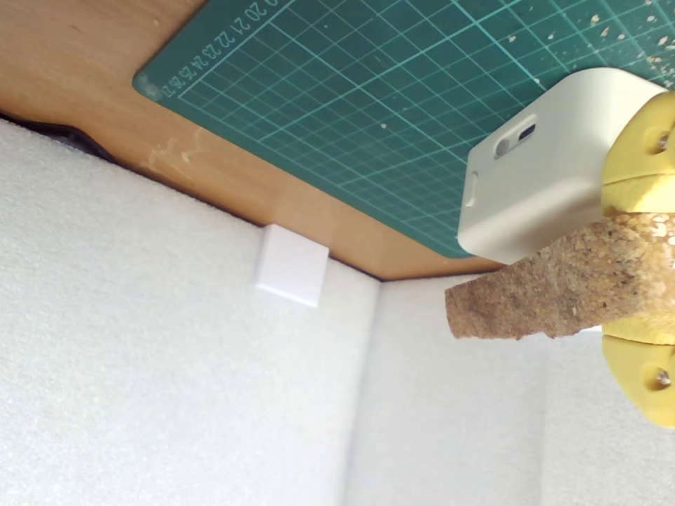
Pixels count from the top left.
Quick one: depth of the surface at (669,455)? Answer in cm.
~35.8 cm
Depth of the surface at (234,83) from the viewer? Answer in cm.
~30.4 cm
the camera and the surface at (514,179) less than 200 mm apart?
nope
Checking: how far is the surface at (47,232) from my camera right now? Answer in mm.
~402 mm
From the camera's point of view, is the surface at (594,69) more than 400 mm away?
nope
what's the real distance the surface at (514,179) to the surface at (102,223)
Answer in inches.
~12.6 in
